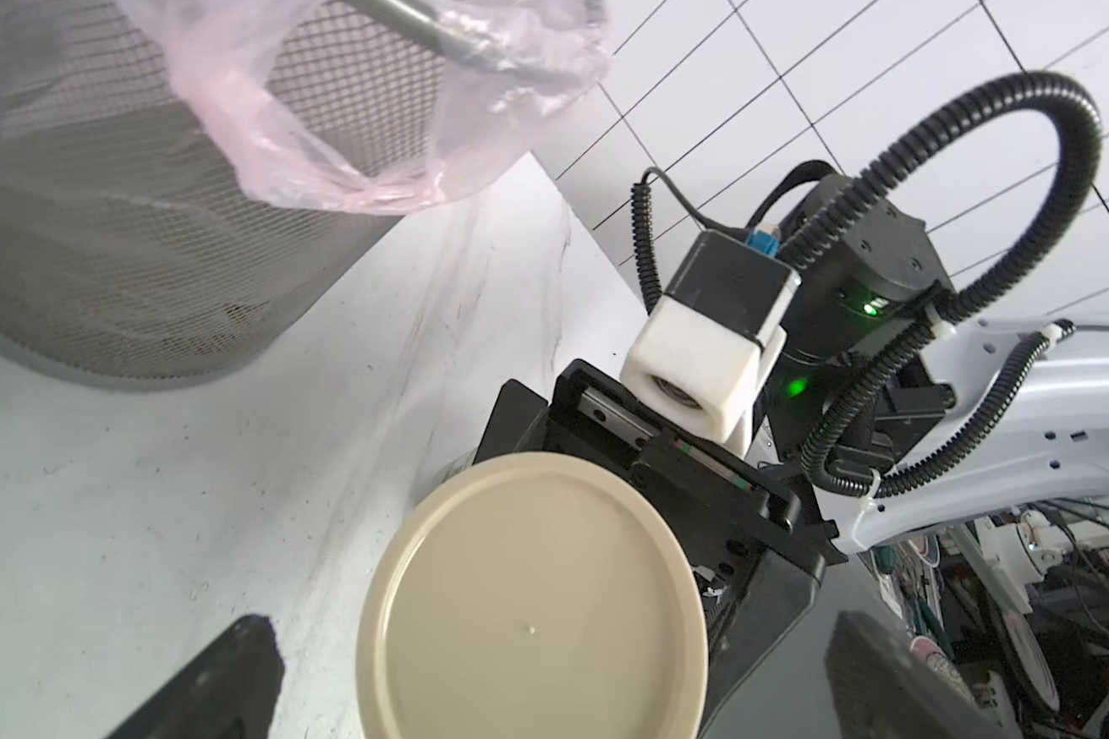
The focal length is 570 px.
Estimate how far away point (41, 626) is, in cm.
23.7
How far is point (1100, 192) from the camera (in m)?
0.533
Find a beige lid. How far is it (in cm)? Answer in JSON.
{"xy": [531, 643], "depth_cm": 13.1}
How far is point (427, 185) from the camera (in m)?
0.185
